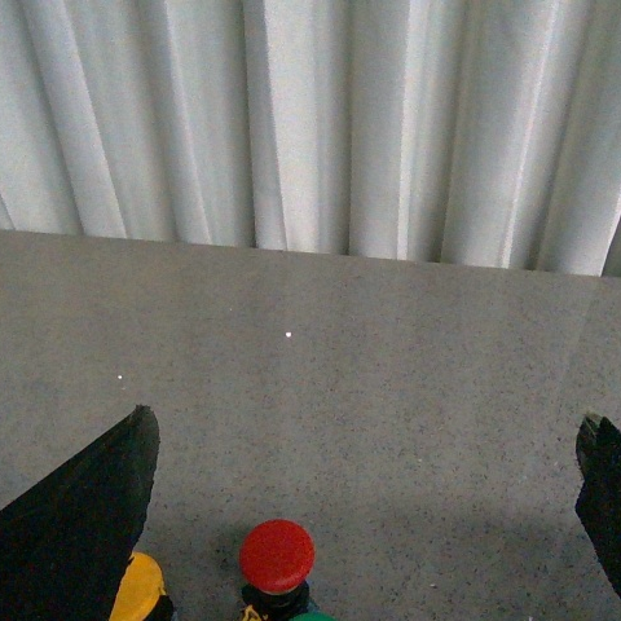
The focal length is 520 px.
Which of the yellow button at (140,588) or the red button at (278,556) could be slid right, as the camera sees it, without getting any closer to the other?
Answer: The red button
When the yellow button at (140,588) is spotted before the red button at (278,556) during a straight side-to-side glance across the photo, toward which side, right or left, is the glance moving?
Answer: Right
